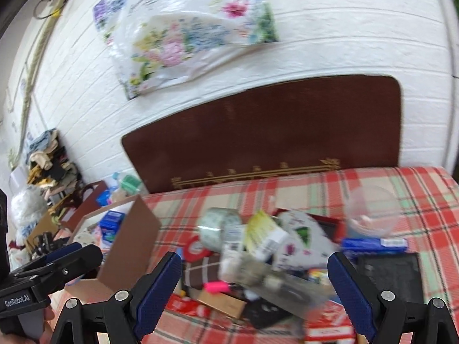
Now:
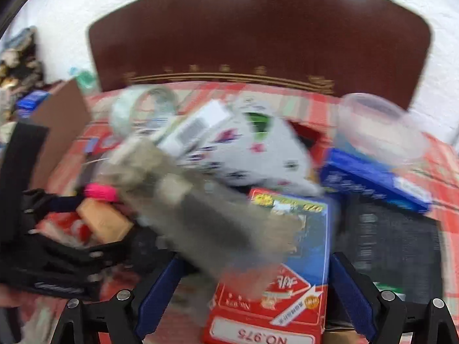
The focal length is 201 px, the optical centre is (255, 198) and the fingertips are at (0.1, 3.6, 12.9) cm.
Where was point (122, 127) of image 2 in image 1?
[214, 243]
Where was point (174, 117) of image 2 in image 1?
[243, 227]
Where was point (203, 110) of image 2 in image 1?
[272, 234]
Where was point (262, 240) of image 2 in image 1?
[319, 294]
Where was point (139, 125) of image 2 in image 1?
[224, 240]
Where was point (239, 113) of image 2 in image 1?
[291, 230]
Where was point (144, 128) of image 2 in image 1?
[229, 241]
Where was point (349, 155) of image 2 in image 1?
[354, 239]
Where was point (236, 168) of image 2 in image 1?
[299, 264]
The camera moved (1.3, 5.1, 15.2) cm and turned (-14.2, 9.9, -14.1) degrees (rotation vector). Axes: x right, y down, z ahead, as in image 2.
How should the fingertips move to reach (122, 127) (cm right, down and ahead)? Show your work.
Same point in image 1: (214, 243)
Lens distortion: too large to triangulate
Depth ≈ 18.7 cm
Right of the camera ≈ -15.5 cm
Down from the camera ≈ -8.2 cm
From the fingertips = (right, down, depth) - fingertips = (-15.5, -8.2, 18.7) - (0.1, 3.6, 12.9) = (-15.6, -11.8, 5.8) cm
Would closing now pinch that exact spot? no
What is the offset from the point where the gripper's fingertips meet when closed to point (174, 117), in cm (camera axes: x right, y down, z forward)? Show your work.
Same point in image 1: (243, 227)
Lens distortion: too large to triangulate
Depth ≈ 22.6 cm
Right of the camera ≈ -10.2 cm
Down from the camera ≈ -10.2 cm
From the fingertips = (right, down, depth) - fingertips = (-10.2, -10.2, 22.6) - (0.1, 3.6, 12.9) = (-10.3, -13.8, 9.7) cm
Would closing now pinch that exact spot? no
